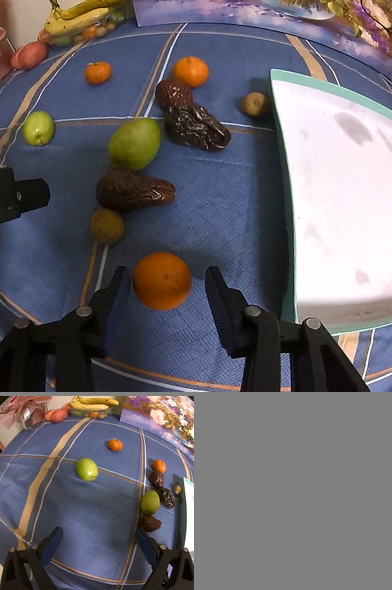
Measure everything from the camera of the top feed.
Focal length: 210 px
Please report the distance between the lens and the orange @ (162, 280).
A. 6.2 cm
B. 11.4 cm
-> B
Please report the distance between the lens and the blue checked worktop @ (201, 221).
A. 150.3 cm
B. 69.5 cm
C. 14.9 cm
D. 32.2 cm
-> C
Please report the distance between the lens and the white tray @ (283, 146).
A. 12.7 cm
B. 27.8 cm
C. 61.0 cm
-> A
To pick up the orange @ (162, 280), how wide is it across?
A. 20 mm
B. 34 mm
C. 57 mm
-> B
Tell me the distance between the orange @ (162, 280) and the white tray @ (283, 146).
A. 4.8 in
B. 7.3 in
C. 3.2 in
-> A
